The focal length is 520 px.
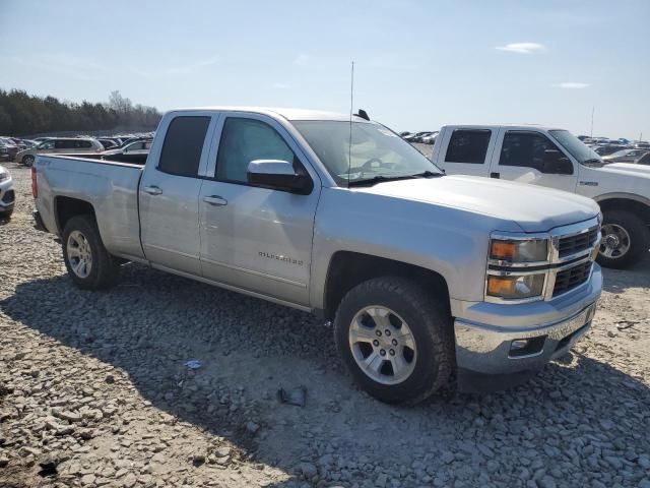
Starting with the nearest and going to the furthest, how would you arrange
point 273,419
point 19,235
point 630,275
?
1. point 273,419
2. point 630,275
3. point 19,235

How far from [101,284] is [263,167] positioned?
9.62ft

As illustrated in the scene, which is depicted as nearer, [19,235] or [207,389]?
[207,389]

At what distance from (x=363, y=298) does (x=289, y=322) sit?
1599 millimetres

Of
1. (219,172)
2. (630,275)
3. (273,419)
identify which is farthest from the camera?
(630,275)

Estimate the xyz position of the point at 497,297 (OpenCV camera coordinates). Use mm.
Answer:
(976, 302, 2951)

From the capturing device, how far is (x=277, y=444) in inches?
120

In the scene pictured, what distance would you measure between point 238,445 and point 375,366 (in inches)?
40.2

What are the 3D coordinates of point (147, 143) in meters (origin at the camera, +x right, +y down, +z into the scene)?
(-6.81, -3.84, 20.00)

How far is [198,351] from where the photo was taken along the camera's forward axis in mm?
4250

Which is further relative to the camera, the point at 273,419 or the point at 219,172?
the point at 219,172

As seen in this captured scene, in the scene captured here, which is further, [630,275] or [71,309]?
[630,275]

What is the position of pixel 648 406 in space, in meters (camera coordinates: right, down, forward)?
(2.21, 1.11, 3.55)

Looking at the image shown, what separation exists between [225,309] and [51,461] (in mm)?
2411

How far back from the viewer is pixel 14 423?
10.5 ft

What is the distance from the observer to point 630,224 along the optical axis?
7.09 m

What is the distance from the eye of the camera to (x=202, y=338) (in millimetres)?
4496

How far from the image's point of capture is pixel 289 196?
374cm

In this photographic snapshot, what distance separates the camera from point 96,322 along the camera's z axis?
15.7ft

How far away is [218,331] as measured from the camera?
4625 mm

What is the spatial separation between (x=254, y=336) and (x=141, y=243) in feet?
4.55

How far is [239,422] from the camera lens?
3273mm

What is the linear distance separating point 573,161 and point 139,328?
20.3 feet
